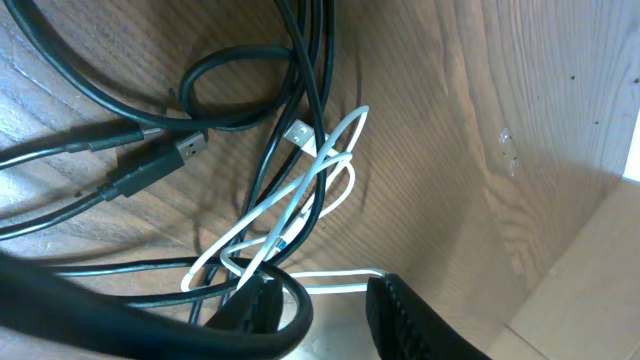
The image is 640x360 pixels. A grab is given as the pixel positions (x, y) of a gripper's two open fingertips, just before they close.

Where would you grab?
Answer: [[163, 154], [170, 80]]

